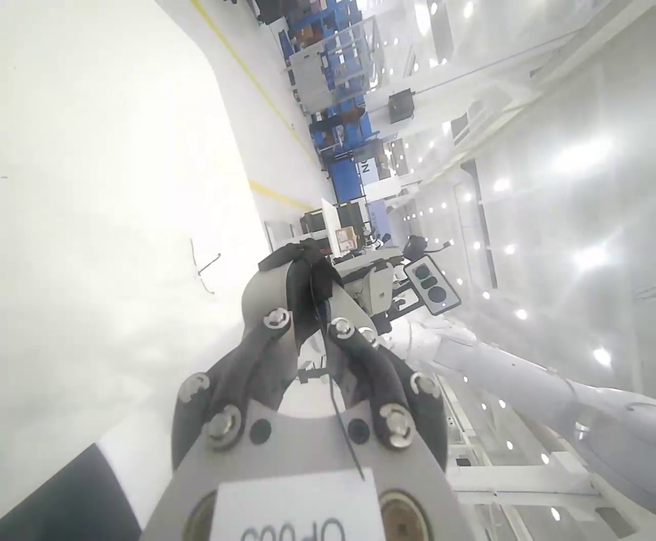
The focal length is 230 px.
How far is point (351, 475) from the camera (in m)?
0.053
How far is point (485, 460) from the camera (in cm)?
427.5
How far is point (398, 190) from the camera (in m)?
6.125
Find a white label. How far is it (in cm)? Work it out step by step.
Pixel: (335, 506)
Edges: (216, 504), (378, 504)
Size in the image = 378 - 216 = 162 px
Physical size ≈ 3.4 cm
Depth = focal length × physical size / size in the image = 230 × 3.4 / 162 = 4.8 cm
